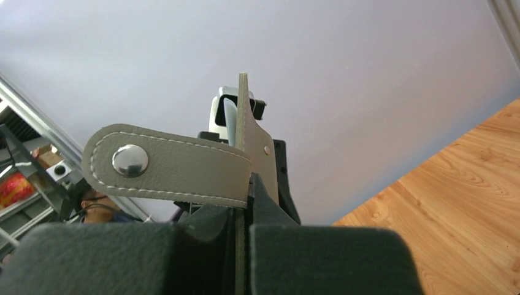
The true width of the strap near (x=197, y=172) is 0.019 m.
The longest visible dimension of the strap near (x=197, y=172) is 0.053 m.
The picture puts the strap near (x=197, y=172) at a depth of 0.084 m.
